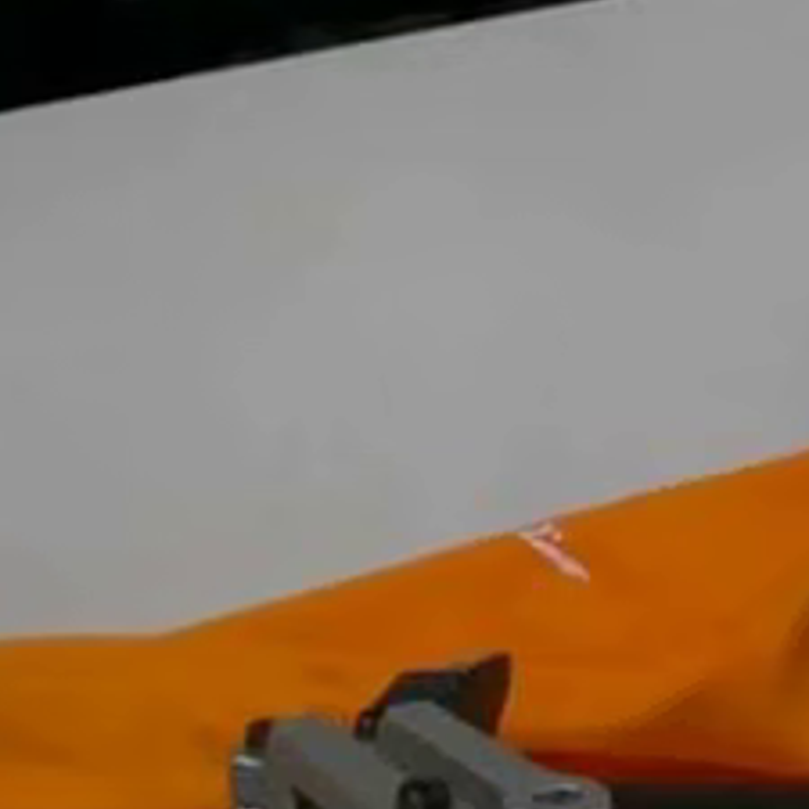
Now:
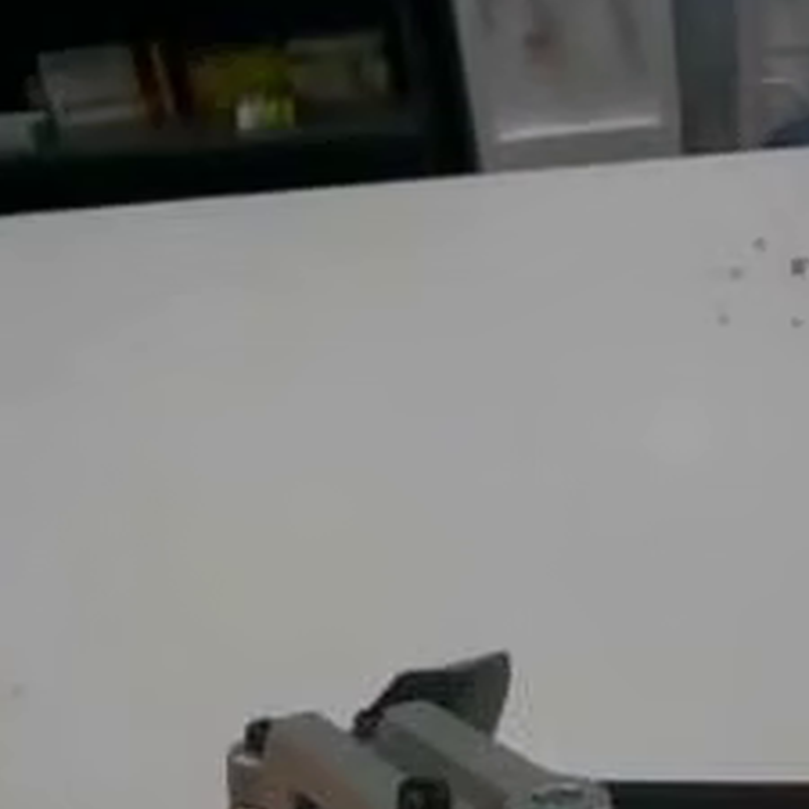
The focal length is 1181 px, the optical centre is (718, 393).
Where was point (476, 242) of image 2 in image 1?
[612, 69]
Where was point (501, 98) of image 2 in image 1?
out of view
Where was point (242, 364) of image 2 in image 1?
[412, 210]
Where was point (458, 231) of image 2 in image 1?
[595, 58]
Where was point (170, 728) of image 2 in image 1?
[394, 542]
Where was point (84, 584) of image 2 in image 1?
[307, 421]
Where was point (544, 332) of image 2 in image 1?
[682, 159]
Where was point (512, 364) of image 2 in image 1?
[654, 195]
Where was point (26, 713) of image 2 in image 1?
[279, 533]
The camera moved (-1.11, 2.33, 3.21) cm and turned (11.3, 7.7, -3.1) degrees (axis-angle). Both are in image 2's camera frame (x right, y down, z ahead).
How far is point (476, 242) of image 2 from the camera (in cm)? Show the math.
Match in image 1: (612, 69)
Lens distortion: small
Without the rotation = (612, 69) rotated by (-11.3, -7.7, 3.1) degrees = (466, 296)
Parallax in y = 296 - 242 = 54 px
Pixels from centre = 296 - 393 = -97 px
Depth = (focal length * move down - pixels from centre * move ahead) / parallax = (1181 * 2.33 - (-97) * 3.21) / 54 = (2751.73 - (-311.37)) / 54 = 3063.1 / 54 = 56.7 cm
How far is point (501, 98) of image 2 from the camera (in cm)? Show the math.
Match in image 1: out of view, so can't triangulate
Depth ~ 166.2 cm
